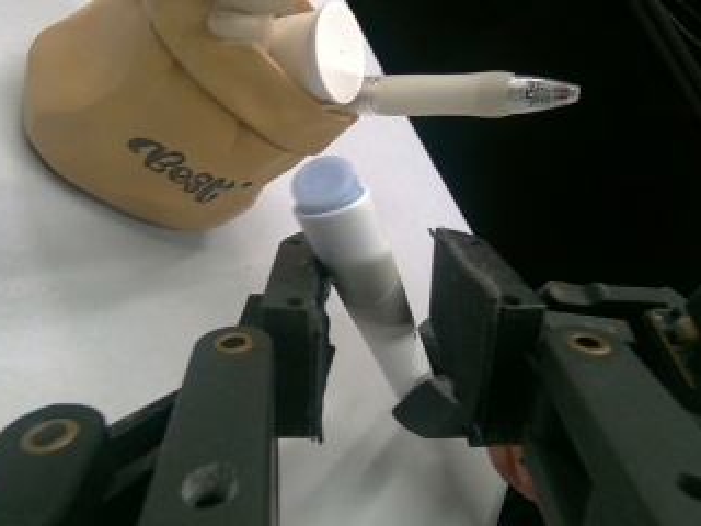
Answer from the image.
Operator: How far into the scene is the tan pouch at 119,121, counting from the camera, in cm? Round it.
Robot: About 13 centimeters.
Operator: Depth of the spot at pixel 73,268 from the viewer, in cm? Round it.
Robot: About 14 centimeters.
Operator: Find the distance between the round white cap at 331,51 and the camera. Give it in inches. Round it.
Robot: About 5 inches.
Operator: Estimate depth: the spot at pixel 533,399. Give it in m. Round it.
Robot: About 0.08 meters.
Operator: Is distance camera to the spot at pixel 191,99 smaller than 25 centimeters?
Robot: Yep.
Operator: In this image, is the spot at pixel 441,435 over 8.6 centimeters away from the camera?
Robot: Yep.
